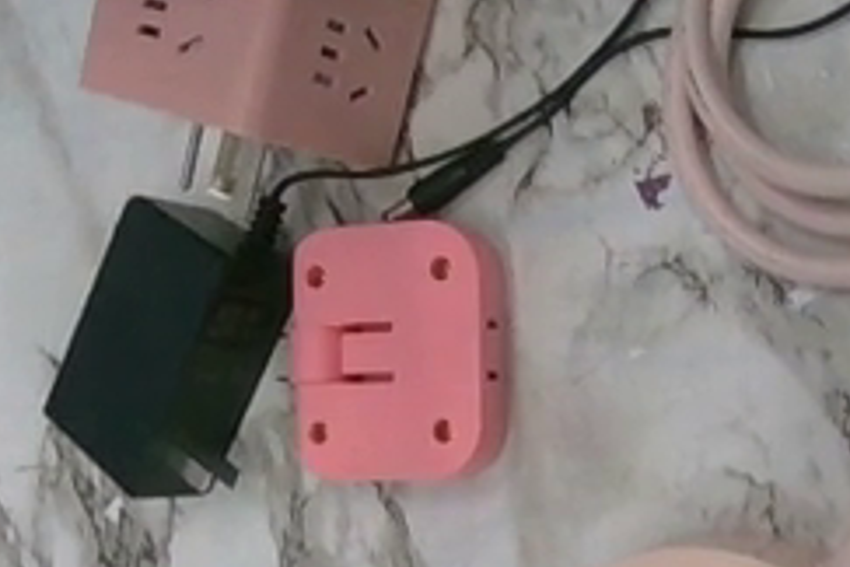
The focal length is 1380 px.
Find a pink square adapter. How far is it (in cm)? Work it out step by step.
Location: (400, 302)
Edge pixels: (402, 225), (402, 481)
Size in pixels = 481 − 225 = 256 px
Physical size ≈ 6.4 cm
Depth = focal length × physical size ÷ size in pixels = 1380 × 6.4 ÷ 256 = 34.5 cm
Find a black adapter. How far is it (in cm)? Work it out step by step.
Location: (183, 320)
Edge pixels: (124, 492), (216, 217)
Size in pixels = √((216 − 124)² + (492 − 217)²) = 290 px
Physical size ≈ 7.9 cm
Depth = focal length × physical size ÷ size in pixels = 1380 × 7.9 ÷ 290 = 37.6 cm
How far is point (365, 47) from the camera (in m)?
0.334
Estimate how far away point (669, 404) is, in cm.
33.0
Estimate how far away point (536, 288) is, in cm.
34.5
